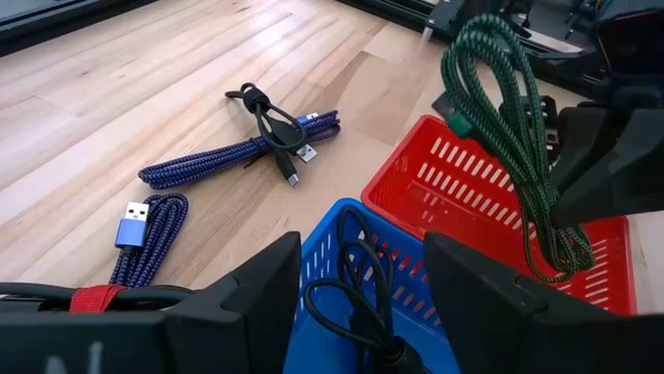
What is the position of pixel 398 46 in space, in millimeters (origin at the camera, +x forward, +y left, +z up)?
(452, -87, 195)

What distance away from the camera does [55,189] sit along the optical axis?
222mm

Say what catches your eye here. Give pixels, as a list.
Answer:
- coiled green braided cable [497, 115]
- black cable [358, 272]

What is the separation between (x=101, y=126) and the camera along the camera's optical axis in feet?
0.87

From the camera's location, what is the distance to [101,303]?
146 millimetres

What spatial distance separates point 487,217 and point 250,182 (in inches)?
7.38

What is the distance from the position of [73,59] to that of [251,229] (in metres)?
0.25

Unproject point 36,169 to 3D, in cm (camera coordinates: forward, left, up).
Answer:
(23.0, 20.6, 1.4)

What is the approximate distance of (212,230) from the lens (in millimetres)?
226

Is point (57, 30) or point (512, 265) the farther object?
point (57, 30)

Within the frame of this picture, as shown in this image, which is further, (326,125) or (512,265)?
(326,125)

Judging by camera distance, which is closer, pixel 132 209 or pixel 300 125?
pixel 132 209

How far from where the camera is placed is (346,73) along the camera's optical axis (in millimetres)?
385

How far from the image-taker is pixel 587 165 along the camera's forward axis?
0.623ft

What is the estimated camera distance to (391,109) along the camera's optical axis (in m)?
0.35

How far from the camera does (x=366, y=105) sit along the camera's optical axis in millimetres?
351

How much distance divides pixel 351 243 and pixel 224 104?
0.667ft

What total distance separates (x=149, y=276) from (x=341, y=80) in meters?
0.28
